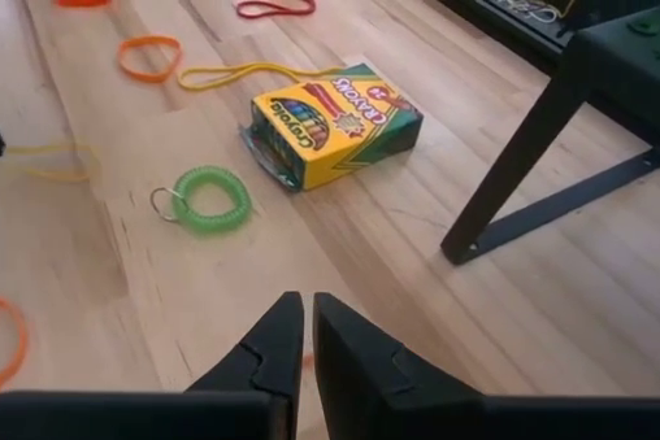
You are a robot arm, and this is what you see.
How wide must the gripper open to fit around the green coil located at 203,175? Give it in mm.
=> I'd estimate 49 mm.
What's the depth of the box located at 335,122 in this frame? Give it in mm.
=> Looks like 279 mm.
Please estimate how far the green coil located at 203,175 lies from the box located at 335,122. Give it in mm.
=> It's about 95 mm.
